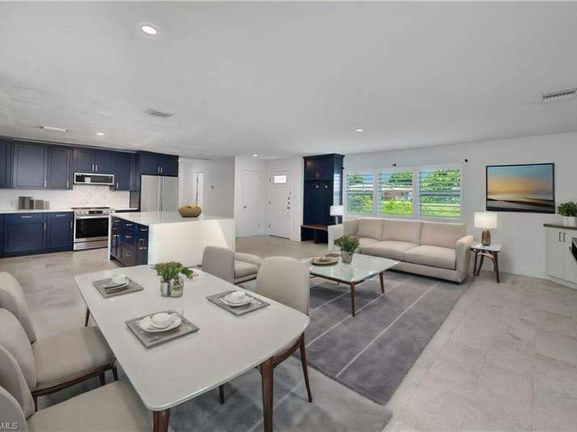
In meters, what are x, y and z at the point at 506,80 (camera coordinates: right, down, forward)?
(2.00, -1.24, 2.57)

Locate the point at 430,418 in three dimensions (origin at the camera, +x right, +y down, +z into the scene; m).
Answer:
(0.89, 1.27, 1.78)

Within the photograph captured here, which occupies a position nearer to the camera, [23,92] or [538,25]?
[538,25]

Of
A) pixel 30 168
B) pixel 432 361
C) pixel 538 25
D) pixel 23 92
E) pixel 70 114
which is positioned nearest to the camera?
pixel 538 25

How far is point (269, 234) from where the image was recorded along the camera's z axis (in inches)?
366

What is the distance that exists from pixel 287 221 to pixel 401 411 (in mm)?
6952

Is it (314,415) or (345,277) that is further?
(345,277)

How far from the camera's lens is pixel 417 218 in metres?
6.14

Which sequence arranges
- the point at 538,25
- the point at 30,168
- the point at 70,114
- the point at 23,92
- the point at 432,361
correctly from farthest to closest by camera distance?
1. the point at 30,168
2. the point at 70,114
3. the point at 23,92
4. the point at 432,361
5. the point at 538,25

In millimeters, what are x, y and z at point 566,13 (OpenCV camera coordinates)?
(1651, -1206, 1655)

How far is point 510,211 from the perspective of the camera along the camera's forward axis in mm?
5026

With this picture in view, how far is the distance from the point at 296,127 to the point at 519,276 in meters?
4.55

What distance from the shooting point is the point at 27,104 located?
12.0 feet

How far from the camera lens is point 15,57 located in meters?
2.42

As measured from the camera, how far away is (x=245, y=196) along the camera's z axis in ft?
28.8

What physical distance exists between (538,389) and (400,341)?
101 cm

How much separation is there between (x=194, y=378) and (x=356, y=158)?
6890 millimetres

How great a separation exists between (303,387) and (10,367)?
5.35ft

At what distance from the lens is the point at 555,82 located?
2590mm

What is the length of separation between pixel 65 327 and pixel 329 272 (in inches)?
114

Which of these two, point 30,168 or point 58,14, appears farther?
point 30,168

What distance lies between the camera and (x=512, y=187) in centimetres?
497

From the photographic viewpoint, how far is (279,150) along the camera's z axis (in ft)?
22.8
